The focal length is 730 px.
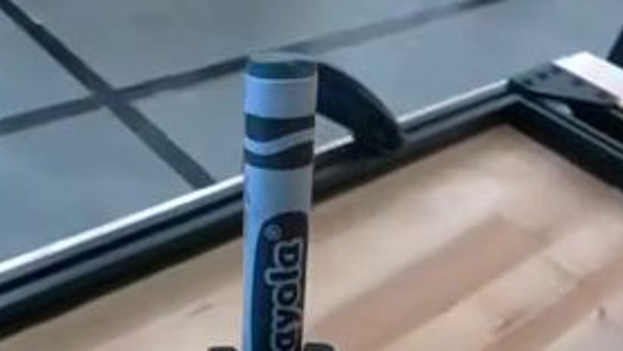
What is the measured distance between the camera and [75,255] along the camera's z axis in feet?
1.067

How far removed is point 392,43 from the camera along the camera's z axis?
2794mm

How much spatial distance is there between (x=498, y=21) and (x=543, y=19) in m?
0.230

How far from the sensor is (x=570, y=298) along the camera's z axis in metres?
0.412

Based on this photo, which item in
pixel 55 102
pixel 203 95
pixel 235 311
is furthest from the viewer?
pixel 203 95

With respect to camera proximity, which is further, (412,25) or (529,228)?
(412,25)

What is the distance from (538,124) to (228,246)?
27.1 centimetres

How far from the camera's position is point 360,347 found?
1.131ft

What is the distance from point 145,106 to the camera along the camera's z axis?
6.884 ft

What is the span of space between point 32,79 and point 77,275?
1.944 metres

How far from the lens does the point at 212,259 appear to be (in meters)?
0.370

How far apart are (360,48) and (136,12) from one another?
81.0 centimetres

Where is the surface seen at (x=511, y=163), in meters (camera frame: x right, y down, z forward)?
(0.132, -0.007, 0.517)

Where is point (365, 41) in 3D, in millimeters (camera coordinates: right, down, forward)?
(183, -476, 2753)

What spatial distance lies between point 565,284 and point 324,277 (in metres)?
0.139

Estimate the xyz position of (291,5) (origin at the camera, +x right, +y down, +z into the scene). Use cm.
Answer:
(-8.9, -64.5, 289.9)

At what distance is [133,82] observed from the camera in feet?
7.235

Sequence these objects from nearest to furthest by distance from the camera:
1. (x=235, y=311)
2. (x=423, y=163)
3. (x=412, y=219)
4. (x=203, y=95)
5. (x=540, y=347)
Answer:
1. (x=235, y=311)
2. (x=540, y=347)
3. (x=412, y=219)
4. (x=423, y=163)
5. (x=203, y=95)

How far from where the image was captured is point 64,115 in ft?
6.479

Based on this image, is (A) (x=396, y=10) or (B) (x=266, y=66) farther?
(A) (x=396, y=10)

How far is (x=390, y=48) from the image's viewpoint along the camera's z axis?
2754mm

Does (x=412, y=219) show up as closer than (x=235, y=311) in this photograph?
No

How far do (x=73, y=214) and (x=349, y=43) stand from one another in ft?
4.522
